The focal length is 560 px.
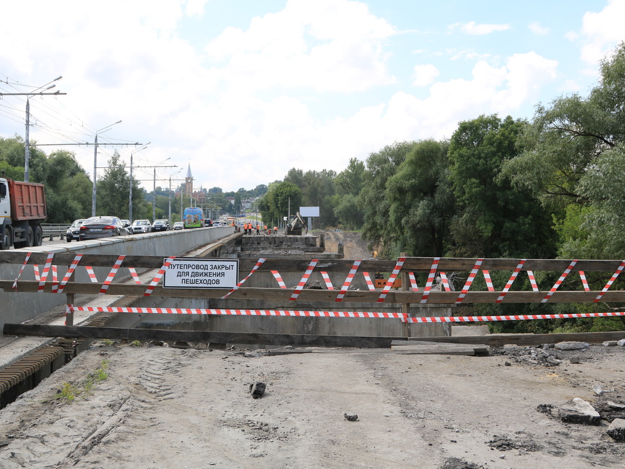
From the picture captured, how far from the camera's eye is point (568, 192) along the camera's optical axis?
2473cm

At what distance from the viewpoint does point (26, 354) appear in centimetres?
703

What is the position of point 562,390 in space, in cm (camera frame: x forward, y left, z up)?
(631, -282, -176)

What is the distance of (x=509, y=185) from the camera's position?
4072cm

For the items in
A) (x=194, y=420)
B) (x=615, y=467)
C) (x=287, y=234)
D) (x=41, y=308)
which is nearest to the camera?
(x=615, y=467)

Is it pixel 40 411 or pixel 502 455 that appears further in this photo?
pixel 40 411

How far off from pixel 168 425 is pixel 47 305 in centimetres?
619

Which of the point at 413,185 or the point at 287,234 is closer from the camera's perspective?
the point at 413,185

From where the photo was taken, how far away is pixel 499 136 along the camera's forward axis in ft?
135

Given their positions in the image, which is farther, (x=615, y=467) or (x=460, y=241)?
(x=460, y=241)

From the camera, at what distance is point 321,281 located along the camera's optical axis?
31543 mm

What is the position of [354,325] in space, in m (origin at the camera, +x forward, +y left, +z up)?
(22.19, -1.68, -3.59)

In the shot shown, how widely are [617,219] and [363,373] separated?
14.2 meters

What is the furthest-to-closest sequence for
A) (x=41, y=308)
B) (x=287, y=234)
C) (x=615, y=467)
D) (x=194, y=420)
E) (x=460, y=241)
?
(x=287, y=234), (x=460, y=241), (x=41, y=308), (x=194, y=420), (x=615, y=467)

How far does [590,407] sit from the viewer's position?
5.23 metres

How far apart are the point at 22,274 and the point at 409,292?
6.10 metres

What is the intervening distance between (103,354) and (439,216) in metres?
42.0

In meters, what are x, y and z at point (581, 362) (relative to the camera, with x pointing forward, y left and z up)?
(7.86, -3.80, -1.80)

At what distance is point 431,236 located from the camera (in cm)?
4903

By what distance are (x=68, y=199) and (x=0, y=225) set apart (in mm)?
55046

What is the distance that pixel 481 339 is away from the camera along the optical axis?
866cm

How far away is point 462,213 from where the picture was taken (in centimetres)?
4502

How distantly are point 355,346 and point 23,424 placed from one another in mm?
4624
